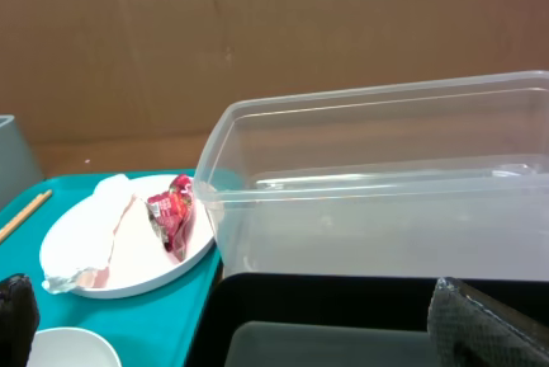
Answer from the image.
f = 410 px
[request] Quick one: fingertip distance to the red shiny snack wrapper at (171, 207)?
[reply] Approx. 0.347 m.
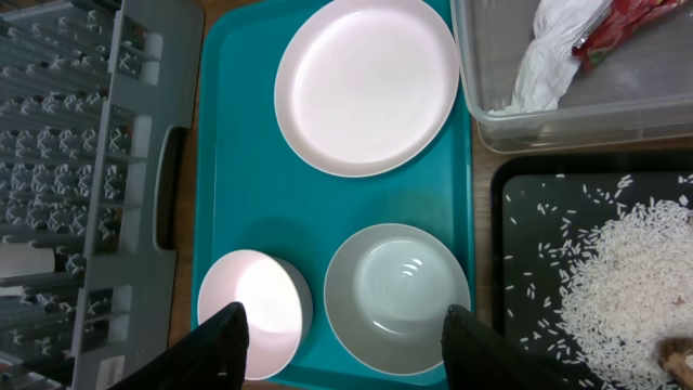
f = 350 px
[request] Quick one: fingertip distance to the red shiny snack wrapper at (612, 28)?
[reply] Approx. 0.292 m.
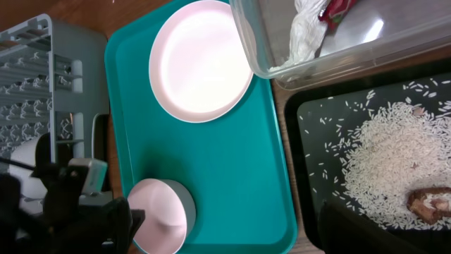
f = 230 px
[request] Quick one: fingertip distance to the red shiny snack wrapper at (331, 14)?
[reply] Approx. 0.261 m.
